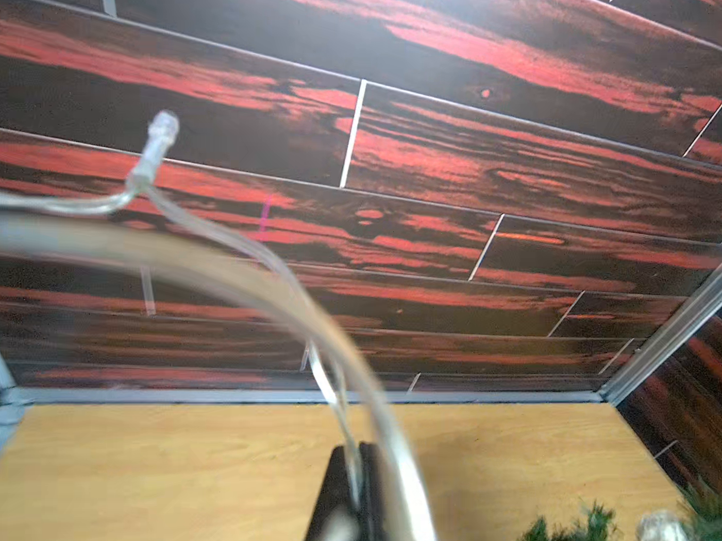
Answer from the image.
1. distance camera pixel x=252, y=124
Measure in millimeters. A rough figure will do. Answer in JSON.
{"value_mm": 344}
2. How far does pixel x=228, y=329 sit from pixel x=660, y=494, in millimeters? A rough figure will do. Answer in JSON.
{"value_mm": 819}
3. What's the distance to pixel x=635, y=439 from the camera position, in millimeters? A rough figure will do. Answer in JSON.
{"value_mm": 745}
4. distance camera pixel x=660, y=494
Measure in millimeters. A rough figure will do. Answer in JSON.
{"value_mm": 662}
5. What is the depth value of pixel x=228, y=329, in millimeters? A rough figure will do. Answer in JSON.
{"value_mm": 505}
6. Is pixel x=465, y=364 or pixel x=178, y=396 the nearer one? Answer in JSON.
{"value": "pixel x=178, y=396"}
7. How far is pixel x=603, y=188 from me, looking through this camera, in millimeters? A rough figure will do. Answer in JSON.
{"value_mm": 483}
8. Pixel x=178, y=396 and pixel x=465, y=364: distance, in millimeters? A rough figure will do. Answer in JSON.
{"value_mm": 511}
